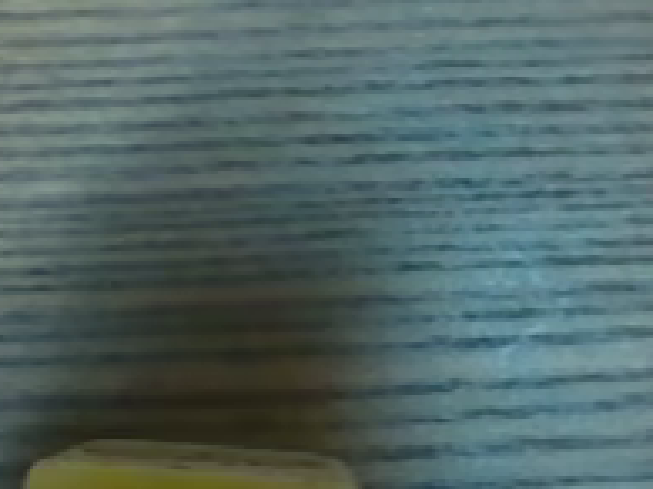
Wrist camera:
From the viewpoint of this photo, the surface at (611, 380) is 125 mm away.
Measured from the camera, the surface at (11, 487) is 121 mm away.
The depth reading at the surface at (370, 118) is 128 mm.
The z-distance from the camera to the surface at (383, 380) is 124 mm.
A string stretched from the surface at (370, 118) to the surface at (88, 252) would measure 36 mm.
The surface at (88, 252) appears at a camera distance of 125 mm.
